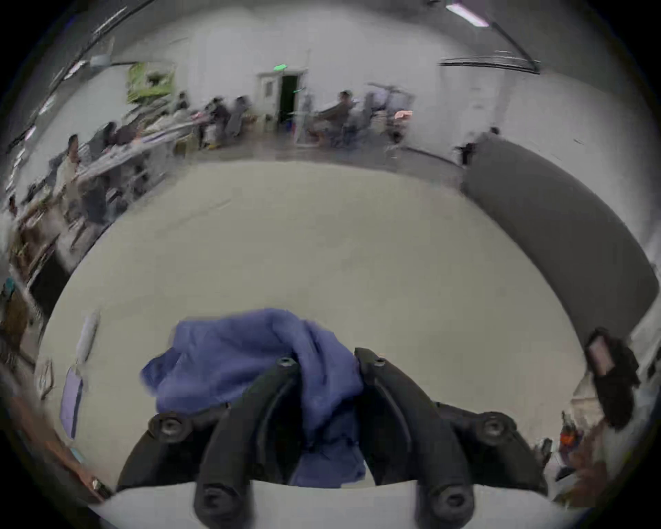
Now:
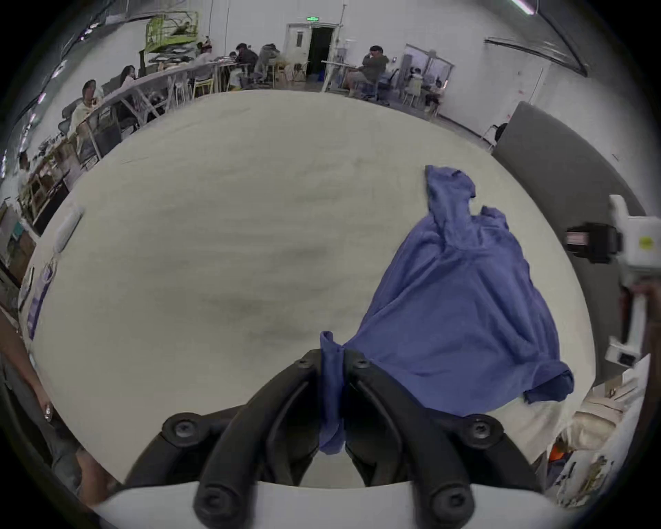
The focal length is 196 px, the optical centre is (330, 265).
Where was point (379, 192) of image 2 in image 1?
[365, 295]
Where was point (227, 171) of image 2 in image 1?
[240, 291]
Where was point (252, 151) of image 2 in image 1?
[254, 264]
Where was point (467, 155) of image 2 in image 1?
[434, 208]
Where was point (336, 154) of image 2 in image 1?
[324, 259]
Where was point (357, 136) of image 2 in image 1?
[338, 227]
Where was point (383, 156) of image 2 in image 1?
[362, 248]
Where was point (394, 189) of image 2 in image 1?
[376, 287]
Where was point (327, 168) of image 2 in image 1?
[321, 279]
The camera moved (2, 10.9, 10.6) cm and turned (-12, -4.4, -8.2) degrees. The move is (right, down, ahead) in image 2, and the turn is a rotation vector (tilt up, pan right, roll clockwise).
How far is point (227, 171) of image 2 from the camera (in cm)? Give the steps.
In image 1: (240, 291)
Lens distortion: too large to triangulate
Depth by eye ≈ 28.0 cm
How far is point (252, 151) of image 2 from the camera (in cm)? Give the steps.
In image 1: (254, 264)
Lens distortion: too large to triangulate
Depth by eye ≈ 32.4 cm
